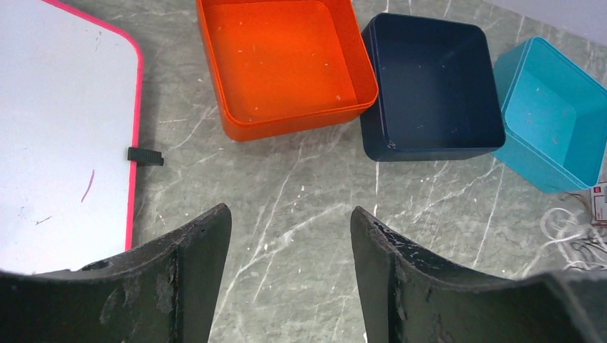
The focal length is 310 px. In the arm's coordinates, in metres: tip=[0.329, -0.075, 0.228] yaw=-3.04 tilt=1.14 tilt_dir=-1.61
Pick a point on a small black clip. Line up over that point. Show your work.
Small black clip: at (148, 157)
Going straight down, the gripper lands at: (241, 230)
Gap right in the picture ≈ -0.099 m
Gap up in the picture ≈ 0.066 m
Picture right, in the arm's axes = (cos(yaw), sin(yaw)) = (cos(-3.04), sin(-3.04)) = (-0.995, -0.101)
Picture up, in the arm's axes = (-sin(yaw), cos(yaw)) = (0.101, -0.995)
Move = gap right × picture right + gap up × picture up = -0.099 × (-0.995, -0.101) + 0.066 × (0.101, -0.995) = (0.105, -0.056) m
Goal = tip + move = (0.329, -0.075) + (0.105, -0.056) = (0.434, -0.131) m
Length of the move = √(0.105² + (-0.056)²) = 0.119 m
Lined up before the move (within 0.02 m)? 0.119 ≥ 0.02, so no
